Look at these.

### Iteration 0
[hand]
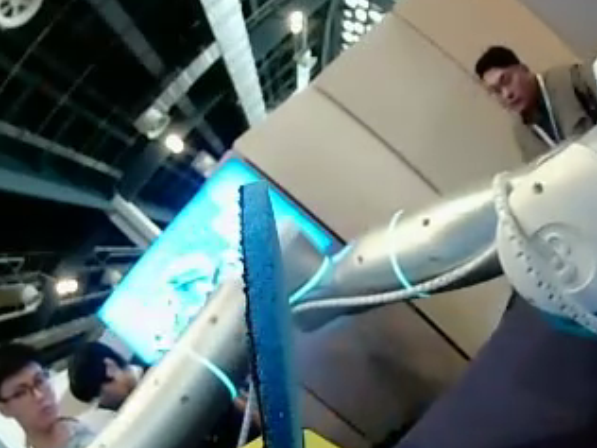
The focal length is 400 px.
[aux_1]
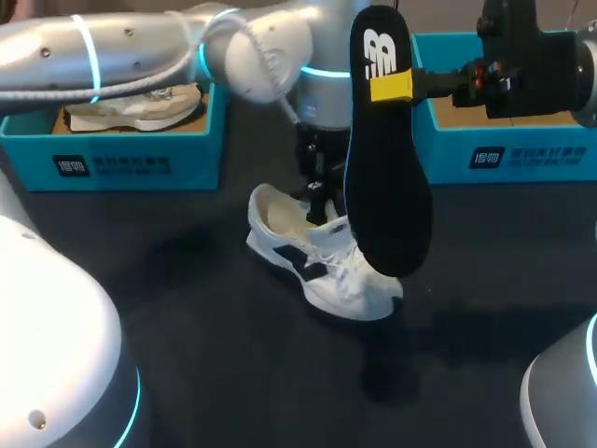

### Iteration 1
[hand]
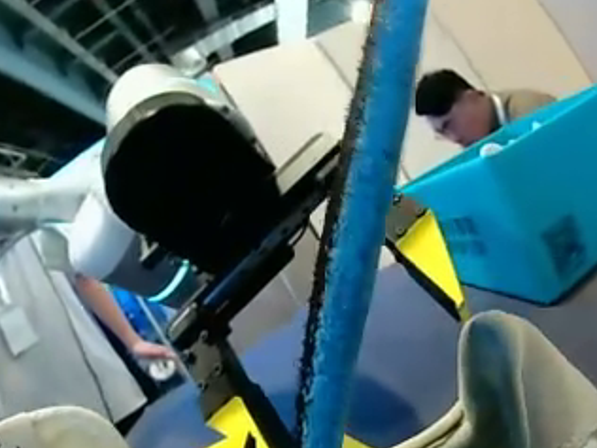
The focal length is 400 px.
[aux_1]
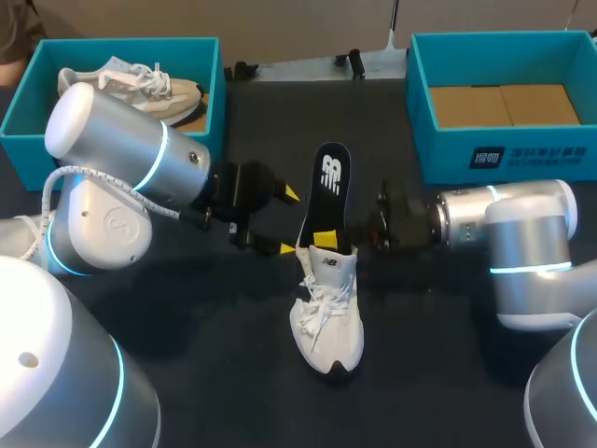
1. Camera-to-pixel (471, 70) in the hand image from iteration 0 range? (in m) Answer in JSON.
{"estimate_m": 2.26}
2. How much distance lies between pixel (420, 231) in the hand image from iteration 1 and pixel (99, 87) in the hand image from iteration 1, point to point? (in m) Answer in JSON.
{"estimate_m": 6.41}
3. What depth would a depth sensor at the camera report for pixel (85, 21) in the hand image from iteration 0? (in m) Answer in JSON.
{"estimate_m": 4.21}
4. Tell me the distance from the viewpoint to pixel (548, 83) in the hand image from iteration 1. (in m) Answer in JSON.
{"estimate_m": 1.76}
